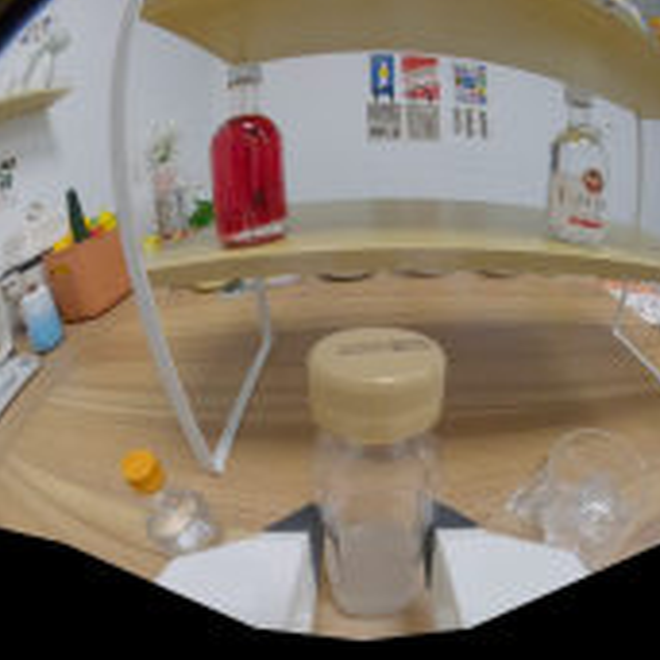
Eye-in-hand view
How much more depth does the red bottle near 248,175 have than the tan lid near 376,391? Answer in a sentence.
Along the optical axis, the red bottle near 248,175 is offset behind the tan lid near 376,391 by 2.8 inches.
Of the shelf rack near 414,241 and the small orange-capped bottle near 160,499, which sits deeper in the scene? Answer in a sentence.
Checking the shelf rack near 414,241 against the small orange-capped bottle near 160,499, the farther from the camera turns out to be the shelf rack.
Who's farther from the camera here, the spot at 241,137 or the spot at 399,515? Answer in a sentence.
Depth comparison of the spot at 241,137 and the spot at 399,515: the farther is the spot at 241,137.
